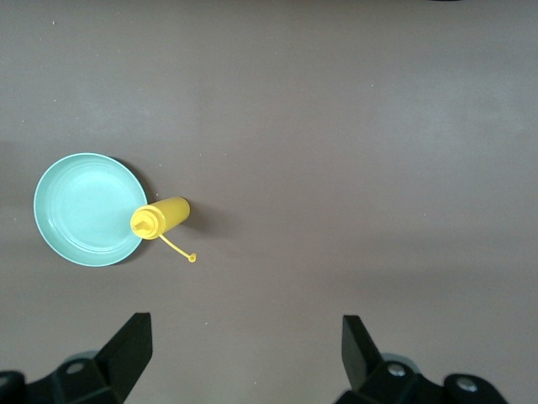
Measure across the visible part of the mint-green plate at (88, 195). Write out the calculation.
Actual size ≈ 19.7 cm
Edges: (80, 264), (97, 154)
Size in the image = √((97 − 80)² + (264 − 154)²) = 111 px
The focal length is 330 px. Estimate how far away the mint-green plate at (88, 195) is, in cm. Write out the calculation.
Distance = focal length × actual size ÷ size in the image = 330 × 19.7 ÷ 111 = 58.6 cm
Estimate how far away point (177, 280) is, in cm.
59.9
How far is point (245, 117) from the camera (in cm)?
55.9
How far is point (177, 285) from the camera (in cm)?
60.1
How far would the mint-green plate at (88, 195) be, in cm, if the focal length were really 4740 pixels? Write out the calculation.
Distance = focal length × actual size ÷ size in the image = 4740 × 19.7 ÷ 111 = 841.2 cm
